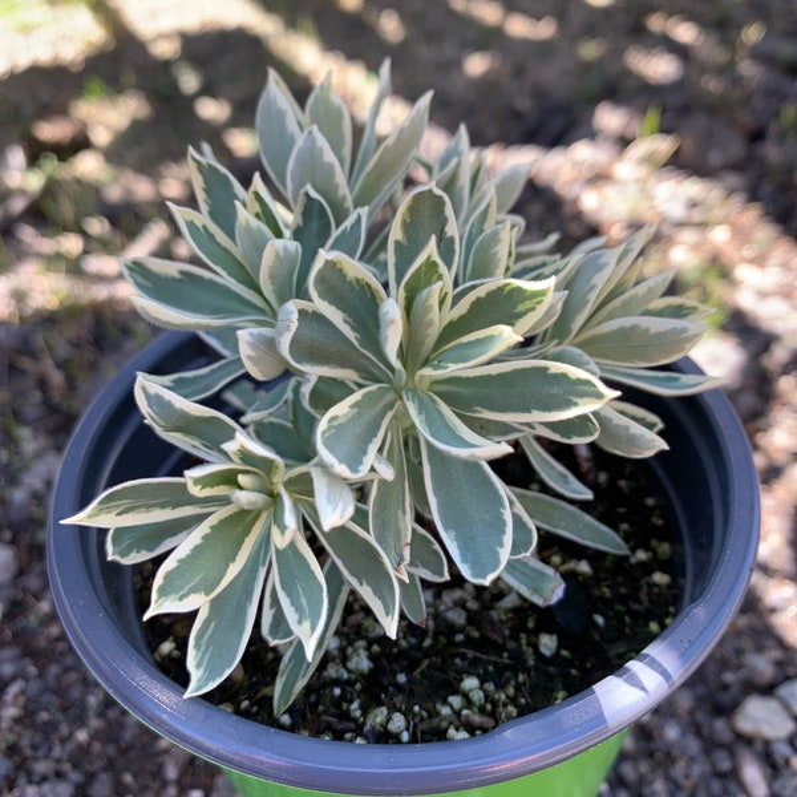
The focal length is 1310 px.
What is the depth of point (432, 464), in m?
0.29
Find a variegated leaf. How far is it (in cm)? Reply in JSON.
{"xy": [522, 391], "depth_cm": 28.6}
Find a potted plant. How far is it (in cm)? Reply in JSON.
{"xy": [383, 444], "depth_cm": 29.9}
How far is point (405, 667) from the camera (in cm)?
34.4
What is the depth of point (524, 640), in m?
0.35
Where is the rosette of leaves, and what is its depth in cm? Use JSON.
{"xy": [436, 393], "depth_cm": 29.7}
